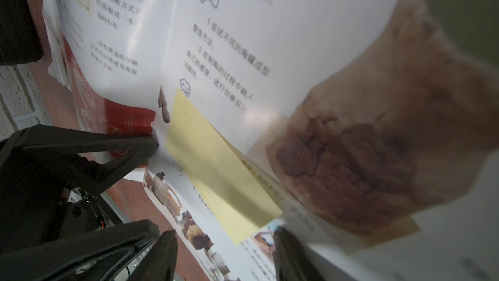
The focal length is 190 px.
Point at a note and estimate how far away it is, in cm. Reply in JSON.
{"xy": [227, 177], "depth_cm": 10.4}
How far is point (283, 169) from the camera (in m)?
0.081
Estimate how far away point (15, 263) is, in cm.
7.8
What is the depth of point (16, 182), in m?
0.113
